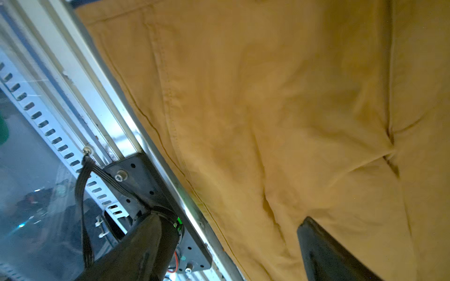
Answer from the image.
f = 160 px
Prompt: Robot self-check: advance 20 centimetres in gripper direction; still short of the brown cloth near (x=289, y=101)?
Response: No.

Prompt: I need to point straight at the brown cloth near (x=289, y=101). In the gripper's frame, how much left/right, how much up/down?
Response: Right: 5.6 centimetres, up: 5.2 centimetres.

